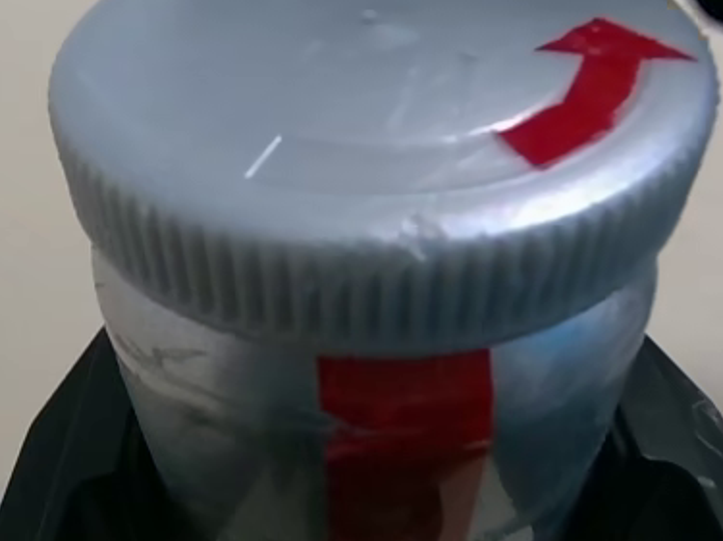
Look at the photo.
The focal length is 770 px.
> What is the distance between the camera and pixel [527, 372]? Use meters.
Approx. 0.066m.
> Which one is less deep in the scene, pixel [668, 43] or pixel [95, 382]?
Pixel [668, 43].
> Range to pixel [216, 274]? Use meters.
Approx. 0.057m.
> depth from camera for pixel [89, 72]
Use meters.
Approx. 0.065m.
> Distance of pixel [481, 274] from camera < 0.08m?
Yes.
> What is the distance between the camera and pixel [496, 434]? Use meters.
Approx. 0.069m.
